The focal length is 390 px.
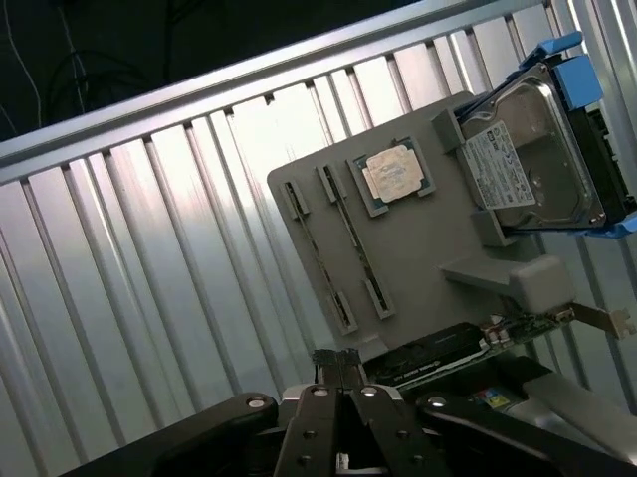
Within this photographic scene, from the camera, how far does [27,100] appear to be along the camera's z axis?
1.201 metres

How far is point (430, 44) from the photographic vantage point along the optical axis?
1.211 ft

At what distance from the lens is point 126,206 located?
0.365m

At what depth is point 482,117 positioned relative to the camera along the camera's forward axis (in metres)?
0.289

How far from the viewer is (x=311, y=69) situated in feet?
1.196

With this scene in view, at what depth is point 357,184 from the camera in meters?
0.348

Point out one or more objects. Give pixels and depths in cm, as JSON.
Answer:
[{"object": "hard drive", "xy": [528, 164], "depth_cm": 25.6}, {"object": "upright graphics card", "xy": [438, 359], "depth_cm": 29.1}, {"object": "square silver CPU", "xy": [390, 174], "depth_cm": 34.6}, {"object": "tray", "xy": [438, 234], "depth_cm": 36.0}]

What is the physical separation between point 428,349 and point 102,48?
1331mm

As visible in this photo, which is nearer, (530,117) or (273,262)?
(530,117)

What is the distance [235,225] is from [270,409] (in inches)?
11.02

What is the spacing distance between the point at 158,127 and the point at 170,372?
229 mm

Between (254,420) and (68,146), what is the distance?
368mm

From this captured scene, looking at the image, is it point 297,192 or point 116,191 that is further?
point 116,191

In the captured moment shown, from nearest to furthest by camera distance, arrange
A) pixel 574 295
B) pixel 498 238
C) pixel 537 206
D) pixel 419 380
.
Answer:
1. pixel 574 295
2. pixel 537 206
3. pixel 419 380
4. pixel 498 238

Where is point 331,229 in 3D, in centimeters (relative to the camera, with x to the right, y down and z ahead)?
(1.3, -1.3, 35.8)

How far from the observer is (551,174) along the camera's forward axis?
23.8 cm

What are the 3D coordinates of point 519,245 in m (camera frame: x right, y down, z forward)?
(0.188, 0.002, 0.363)

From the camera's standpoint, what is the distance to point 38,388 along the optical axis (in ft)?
1.187
